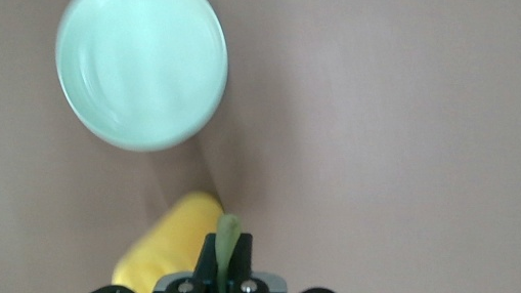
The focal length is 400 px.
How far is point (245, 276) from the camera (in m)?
0.126
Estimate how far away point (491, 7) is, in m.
0.424
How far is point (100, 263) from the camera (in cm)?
49.5
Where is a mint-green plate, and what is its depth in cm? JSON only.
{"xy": [141, 48], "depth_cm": 46.1}
